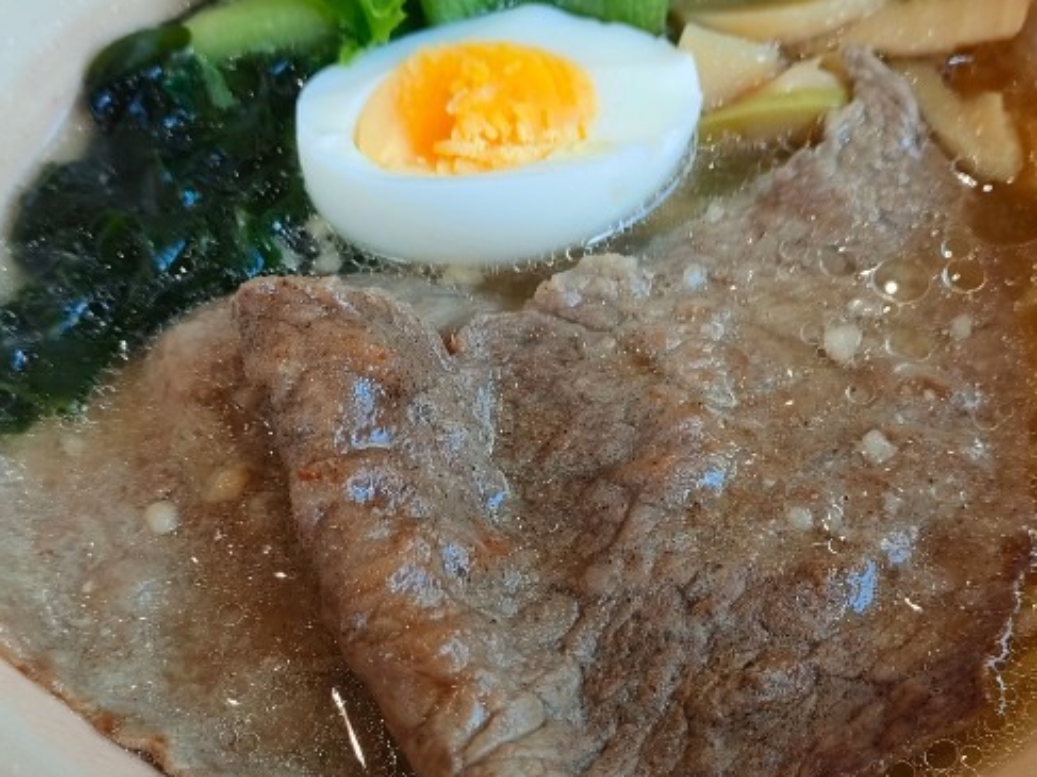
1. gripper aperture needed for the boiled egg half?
4 cm
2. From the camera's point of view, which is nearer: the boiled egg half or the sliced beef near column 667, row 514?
The sliced beef
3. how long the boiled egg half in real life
6 cm
